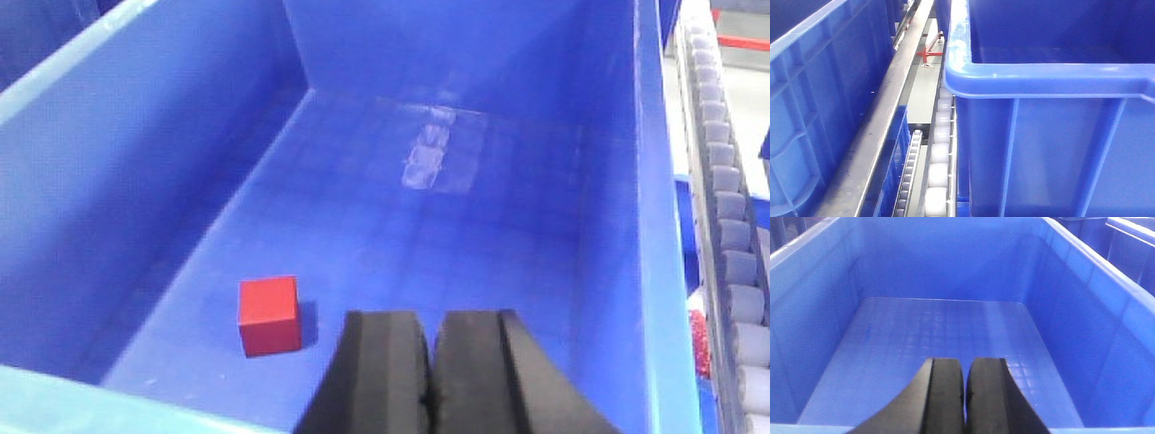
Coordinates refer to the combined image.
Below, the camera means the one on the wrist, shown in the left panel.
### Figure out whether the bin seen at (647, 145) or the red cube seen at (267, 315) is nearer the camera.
The bin

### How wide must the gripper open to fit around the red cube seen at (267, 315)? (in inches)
Around 1.4 inches

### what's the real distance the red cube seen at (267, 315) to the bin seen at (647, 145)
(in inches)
Around 9.7 inches

